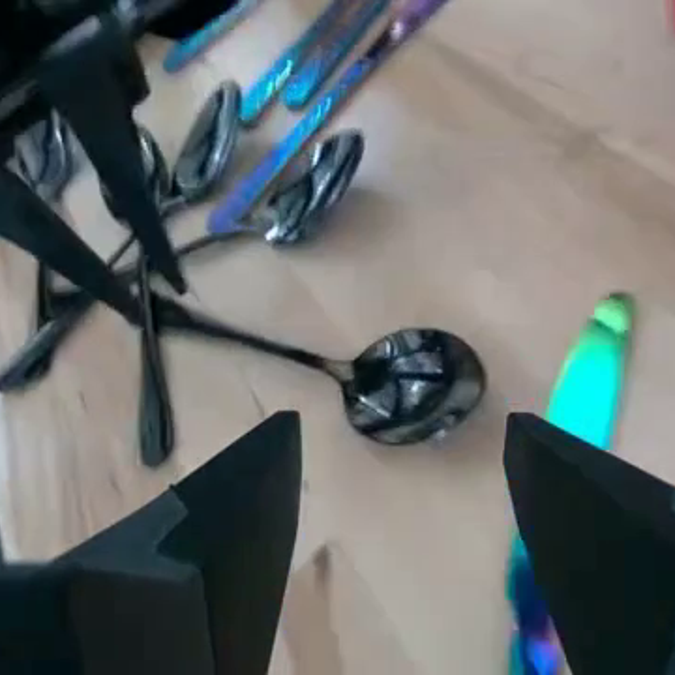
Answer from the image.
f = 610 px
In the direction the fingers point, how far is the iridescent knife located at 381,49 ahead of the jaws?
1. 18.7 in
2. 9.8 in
2
